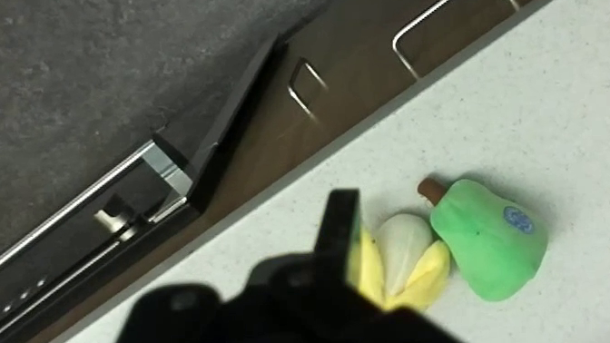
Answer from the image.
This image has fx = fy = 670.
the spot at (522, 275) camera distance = 435 mm
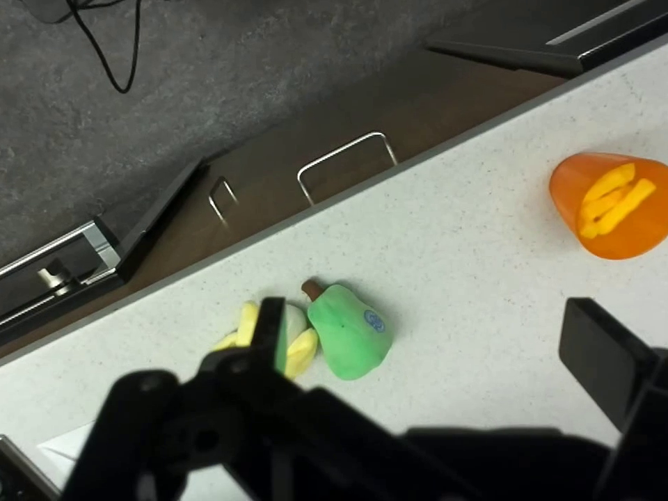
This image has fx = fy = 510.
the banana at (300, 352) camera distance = 463 mm
